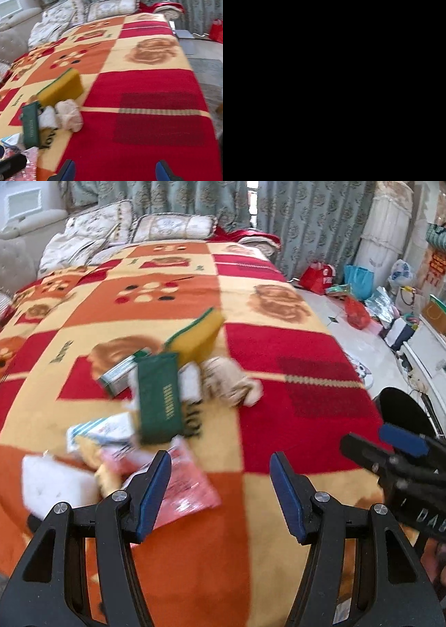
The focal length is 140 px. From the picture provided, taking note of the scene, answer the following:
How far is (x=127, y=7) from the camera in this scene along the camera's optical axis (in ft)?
4.631

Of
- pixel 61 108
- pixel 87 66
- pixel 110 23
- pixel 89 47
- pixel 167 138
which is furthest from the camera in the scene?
pixel 110 23

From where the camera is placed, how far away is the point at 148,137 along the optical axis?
19.7 cm

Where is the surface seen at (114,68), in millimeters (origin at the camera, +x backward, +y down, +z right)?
(-376, -58, 8)

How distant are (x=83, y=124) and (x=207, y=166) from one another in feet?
0.689

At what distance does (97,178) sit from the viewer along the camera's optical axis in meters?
0.166

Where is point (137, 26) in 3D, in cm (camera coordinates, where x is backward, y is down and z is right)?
(-65.6, -32.0, 12.4)

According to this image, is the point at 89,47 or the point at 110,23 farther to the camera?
the point at 110,23

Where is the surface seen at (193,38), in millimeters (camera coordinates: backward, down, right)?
(-1223, -579, 797)

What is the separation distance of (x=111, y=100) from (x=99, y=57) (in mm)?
225

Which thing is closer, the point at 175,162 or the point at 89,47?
the point at 175,162

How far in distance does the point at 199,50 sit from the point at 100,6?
4.109 feet

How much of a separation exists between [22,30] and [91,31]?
1.346 meters

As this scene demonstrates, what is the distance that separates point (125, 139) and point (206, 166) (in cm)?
12.5

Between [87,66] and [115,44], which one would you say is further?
[115,44]

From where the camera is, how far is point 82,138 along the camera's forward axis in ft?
0.738

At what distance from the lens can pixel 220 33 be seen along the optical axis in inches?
56.98

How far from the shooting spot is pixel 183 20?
171.2cm

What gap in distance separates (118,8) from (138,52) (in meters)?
1.313

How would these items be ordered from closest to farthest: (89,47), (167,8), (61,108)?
(61,108), (89,47), (167,8)

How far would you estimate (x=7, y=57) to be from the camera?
47.89 inches

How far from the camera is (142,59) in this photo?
0.381 metres

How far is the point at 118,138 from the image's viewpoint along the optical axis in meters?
0.208
